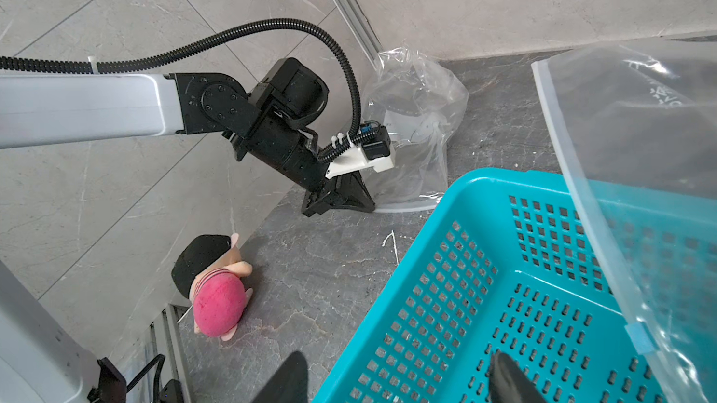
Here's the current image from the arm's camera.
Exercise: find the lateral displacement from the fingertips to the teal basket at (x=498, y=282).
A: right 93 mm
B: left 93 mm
A
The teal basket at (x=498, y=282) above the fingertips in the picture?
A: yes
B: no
A
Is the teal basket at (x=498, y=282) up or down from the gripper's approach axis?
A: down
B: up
A
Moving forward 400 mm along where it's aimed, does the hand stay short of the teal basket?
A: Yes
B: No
B
